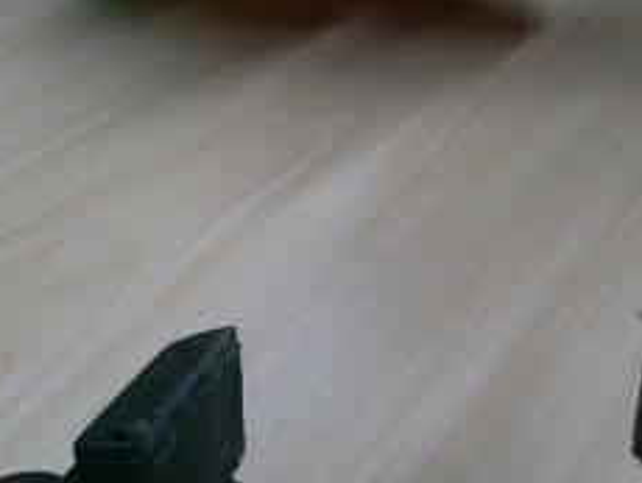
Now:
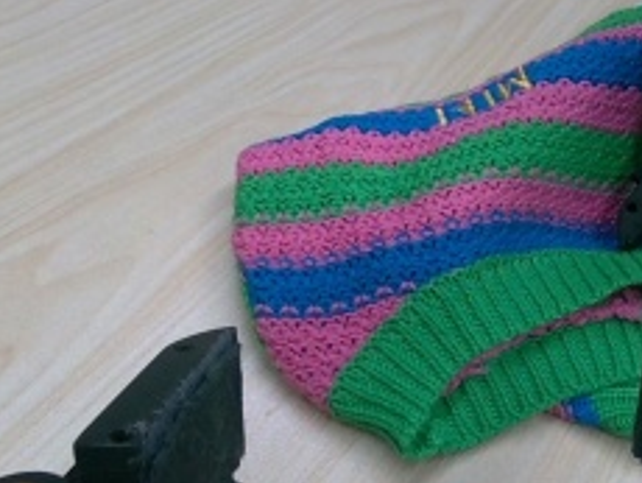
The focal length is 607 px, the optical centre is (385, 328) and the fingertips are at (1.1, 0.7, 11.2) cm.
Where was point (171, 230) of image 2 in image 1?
[180, 228]
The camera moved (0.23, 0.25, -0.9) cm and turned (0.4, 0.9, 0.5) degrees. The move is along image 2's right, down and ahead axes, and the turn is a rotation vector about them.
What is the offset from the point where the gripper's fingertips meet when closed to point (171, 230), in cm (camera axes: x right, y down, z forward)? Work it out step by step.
In image 1: (180, 228)
Lens distortion: small
Corrected for the turn = (180, 228) rotated by (-0.4, -0.9, -0.5) degrees = (169, 234)
Shift in y = 234 - 230 = 4 px, too small to triangulate
Depth: about 18.9 cm
Right of the camera = (x - centre x) * depth / focal length = (171 - 385) * 18.9 / 607 = -6.7 cm
Down from the camera = (y - centre y) * depth / focal length = (230 - 328) * 18.9 / 607 = -3.1 cm
From the fingertips = (right, down, depth) - fingertips = (-6.7, -3.1, 18.9) - (1.1, 0.7, 11.2) = (-7.8, -3.8, 7.7) cm
Would the fingertips close on that exact spot? no
